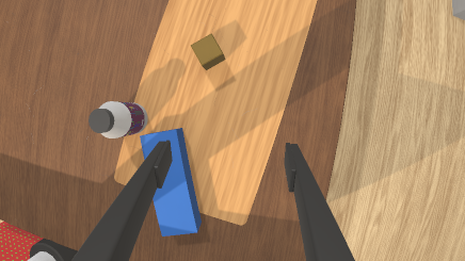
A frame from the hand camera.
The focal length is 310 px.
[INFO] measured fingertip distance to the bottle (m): 0.249
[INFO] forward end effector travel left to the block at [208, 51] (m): 0.267
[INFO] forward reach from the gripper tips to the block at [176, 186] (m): 0.198
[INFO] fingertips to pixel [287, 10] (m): 0.071 right, 0.047 up and 0.347 forward
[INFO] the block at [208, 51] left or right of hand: left
